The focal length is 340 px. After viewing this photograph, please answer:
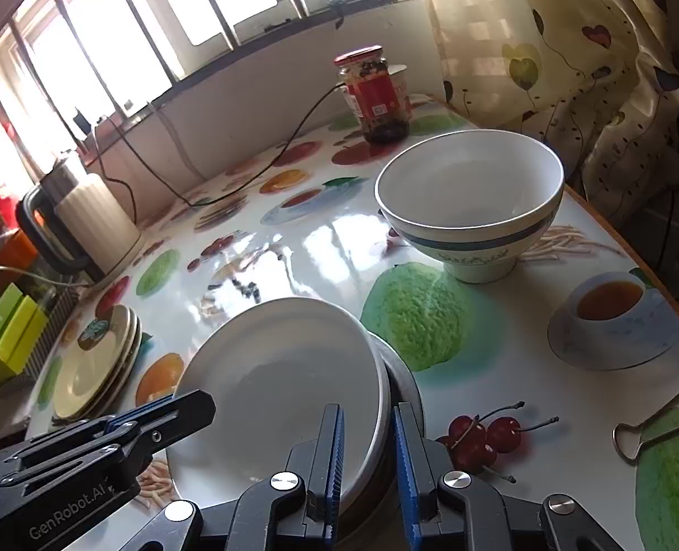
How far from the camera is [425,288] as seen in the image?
229 millimetres

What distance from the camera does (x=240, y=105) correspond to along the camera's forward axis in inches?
23.92

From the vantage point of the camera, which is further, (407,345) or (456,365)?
(407,345)

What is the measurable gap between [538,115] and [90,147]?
34.46 inches

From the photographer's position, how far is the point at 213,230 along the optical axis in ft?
1.494

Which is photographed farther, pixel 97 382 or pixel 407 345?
pixel 97 382

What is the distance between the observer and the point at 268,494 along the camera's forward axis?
0.217 ft

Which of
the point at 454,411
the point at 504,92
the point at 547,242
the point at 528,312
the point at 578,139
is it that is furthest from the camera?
the point at 504,92

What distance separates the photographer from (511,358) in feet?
0.547

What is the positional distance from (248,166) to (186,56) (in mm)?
317

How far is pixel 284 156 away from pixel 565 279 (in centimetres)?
50.7

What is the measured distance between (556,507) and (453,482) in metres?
0.026

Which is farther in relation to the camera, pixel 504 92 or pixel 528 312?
pixel 504 92

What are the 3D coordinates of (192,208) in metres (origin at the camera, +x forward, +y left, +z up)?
(0.586, 0.269, 0.129)

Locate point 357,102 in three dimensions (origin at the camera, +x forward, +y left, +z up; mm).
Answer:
(418, -21, 231)

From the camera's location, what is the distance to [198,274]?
37.6cm

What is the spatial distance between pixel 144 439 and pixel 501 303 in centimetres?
20.5

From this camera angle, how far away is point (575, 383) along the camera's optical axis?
13.9 cm

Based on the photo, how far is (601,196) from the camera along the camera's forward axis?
38.9cm

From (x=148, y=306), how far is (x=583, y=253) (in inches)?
17.61

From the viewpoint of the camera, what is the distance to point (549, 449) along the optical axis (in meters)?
0.123

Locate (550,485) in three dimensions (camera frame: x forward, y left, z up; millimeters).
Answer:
(110, -94, -91)

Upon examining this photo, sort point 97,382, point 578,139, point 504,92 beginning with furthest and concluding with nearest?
point 504,92, point 578,139, point 97,382
